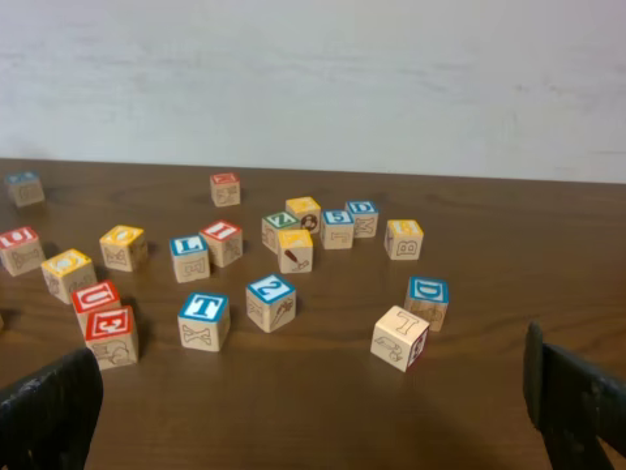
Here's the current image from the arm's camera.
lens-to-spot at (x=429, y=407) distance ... 28.8 cm.
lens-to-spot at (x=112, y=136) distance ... 59.3 cm.
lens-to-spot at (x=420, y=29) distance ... 53.3 cm.
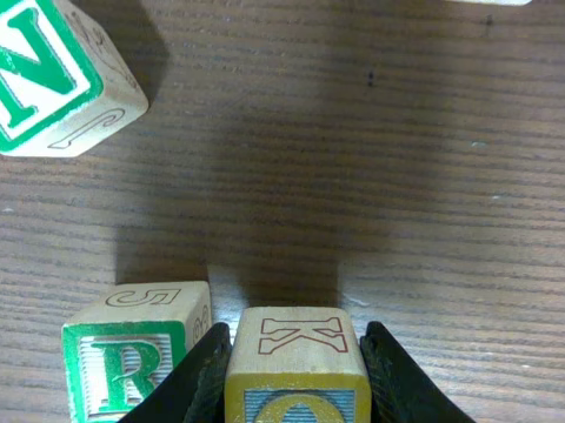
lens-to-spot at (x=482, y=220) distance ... 11.9 cm.
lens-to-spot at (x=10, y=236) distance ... 11.9 cm.
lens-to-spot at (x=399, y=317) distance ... 12.3 cm.
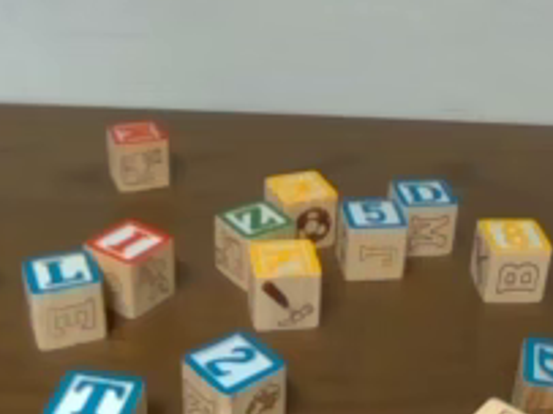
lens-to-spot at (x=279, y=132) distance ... 60.2 cm.
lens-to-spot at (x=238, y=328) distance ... 40.7 cm.
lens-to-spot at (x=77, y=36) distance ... 60.7 cm.
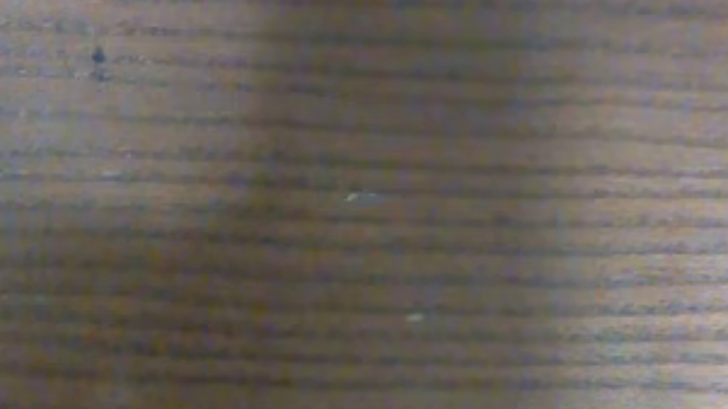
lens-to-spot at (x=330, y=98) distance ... 10.7 cm.
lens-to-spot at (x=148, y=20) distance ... 10.3 cm.
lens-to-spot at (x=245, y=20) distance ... 10.5 cm.
